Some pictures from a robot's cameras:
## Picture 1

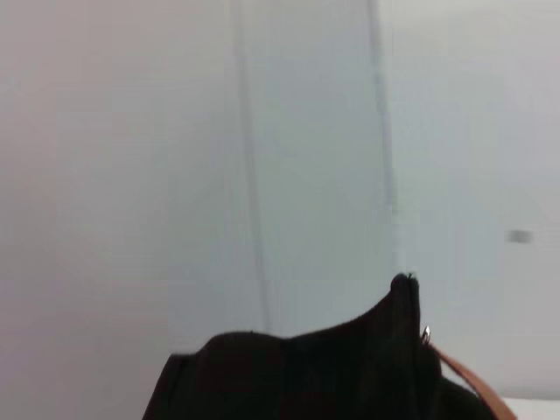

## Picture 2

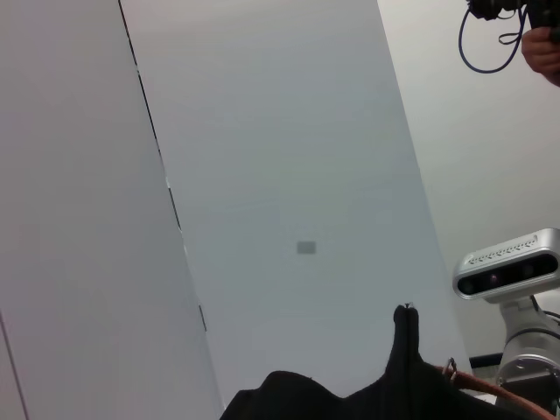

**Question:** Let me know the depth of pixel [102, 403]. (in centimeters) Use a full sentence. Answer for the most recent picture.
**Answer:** The z-distance from the camera to pixel [102, 403] is 58.6 centimetres.

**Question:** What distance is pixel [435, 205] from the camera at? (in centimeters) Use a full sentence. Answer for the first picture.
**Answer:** The camera sees pixel [435, 205] at a depth of 94.6 centimetres.

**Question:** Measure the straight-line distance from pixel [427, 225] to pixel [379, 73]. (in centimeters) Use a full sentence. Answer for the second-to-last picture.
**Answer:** The distance of pixel [427, 225] from pixel [379, 73] is about 29.2 centimetres.

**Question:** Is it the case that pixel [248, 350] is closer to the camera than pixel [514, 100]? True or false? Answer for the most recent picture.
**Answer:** True

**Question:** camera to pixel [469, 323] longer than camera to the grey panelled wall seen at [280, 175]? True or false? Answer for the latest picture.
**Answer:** True

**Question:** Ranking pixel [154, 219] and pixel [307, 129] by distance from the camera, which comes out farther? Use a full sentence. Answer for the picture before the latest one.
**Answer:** Measured from the camera, the farther of pixel [154, 219] and pixel [307, 129] is pixel [307, 129].

